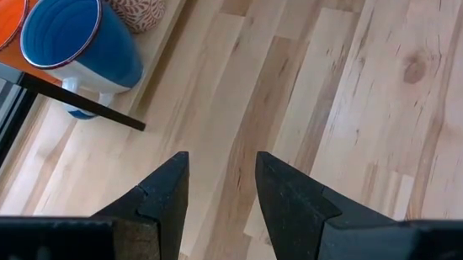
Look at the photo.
depth reading for the blue mug located at (103,61) (cm): 24.8
width (the blue mug located at (103,61)) (cm): 7.8
measured distance the blue mug located at (103,61) to the handle located at (71,82) (cm): 3.6
